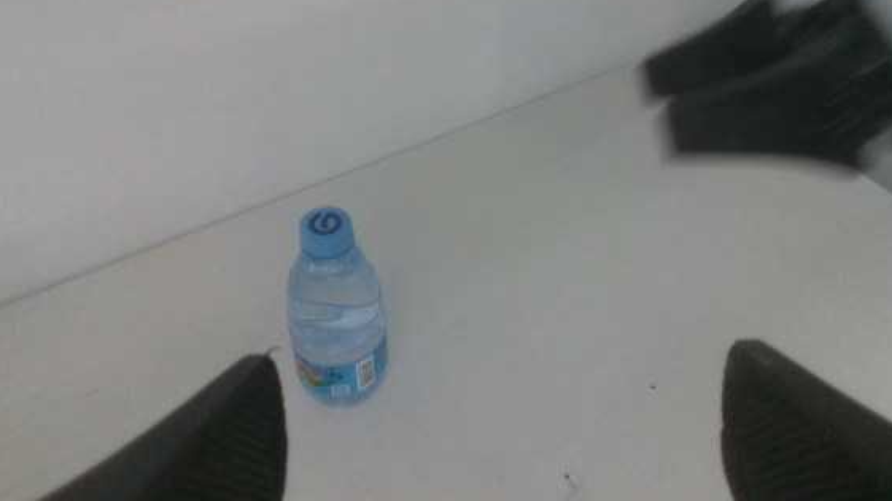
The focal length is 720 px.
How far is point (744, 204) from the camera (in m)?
0.708
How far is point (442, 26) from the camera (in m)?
0.673
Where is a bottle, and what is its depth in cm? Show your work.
Position in the image: (337, 302)
Endpoints: (287, 308), (384, 303)
Size in pixels = √((384 − 287)² + (308 − 303)²) = 97 px
Real size ≈ 6.4 cm
Distance = focal length × real size / size in pixels = 720 × 6.4 / 97 = 47.5 cm
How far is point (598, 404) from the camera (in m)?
0.547
